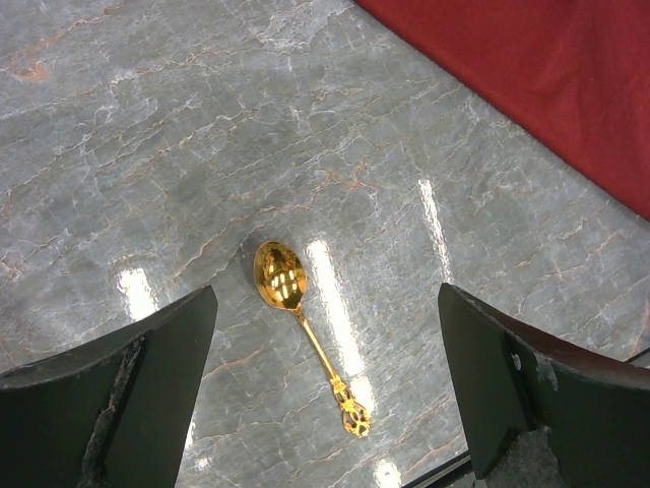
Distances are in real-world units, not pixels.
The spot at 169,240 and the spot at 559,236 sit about 408 mm from each other.
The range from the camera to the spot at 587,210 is 460 mm.
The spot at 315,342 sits 354 mm from the camera.
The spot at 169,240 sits 315 mm from the camera.
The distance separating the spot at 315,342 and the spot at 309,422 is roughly 73 mm.
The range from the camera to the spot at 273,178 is 341 mm.
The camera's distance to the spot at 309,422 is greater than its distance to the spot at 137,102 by 50 mm.
